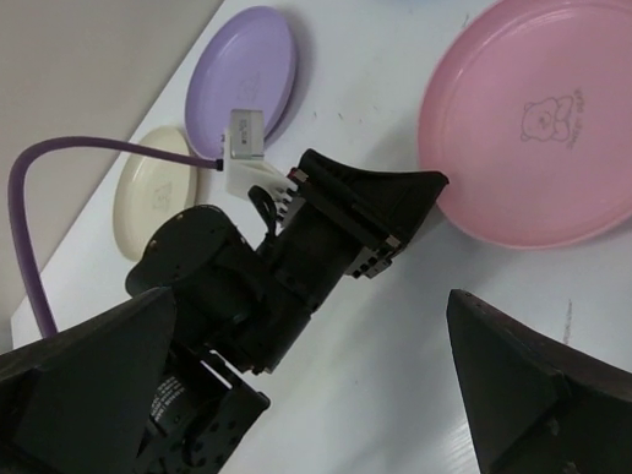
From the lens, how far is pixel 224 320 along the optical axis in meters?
0.276

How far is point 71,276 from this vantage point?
85.8cm

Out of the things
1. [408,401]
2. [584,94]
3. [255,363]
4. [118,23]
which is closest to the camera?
[255,363]

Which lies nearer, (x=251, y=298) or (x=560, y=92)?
(x=251, y=298)

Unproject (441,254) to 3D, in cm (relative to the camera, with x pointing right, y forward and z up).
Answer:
(10.5, 39.8, -1.4)

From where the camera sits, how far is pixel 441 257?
0.398 m

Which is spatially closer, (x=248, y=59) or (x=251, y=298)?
(x=251, y=298)

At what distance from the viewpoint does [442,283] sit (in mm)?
392

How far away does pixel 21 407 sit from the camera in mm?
77

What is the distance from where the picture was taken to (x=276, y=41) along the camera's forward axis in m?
0.595

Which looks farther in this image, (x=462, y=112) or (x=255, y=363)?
(x=462, y=112)

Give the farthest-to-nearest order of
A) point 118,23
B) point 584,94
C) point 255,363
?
1. point 118,23
2. point 584,94
3. point 255,363

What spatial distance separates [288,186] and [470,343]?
0.233 metres

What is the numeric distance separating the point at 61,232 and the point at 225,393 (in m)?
0.776

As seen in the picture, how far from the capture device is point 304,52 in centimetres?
55.7

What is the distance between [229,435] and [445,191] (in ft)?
0.809

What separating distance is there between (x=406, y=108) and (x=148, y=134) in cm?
43.5

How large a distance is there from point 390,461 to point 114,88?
0.665m

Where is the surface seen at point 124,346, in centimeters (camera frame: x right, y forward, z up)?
(-4.5, 11.4, -2.6)

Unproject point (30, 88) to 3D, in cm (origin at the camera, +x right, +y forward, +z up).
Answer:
(-41.3, 69.7, 21.4)

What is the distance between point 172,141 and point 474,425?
2.100ft

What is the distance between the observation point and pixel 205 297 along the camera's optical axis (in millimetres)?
262

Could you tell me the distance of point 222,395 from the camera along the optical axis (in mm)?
283
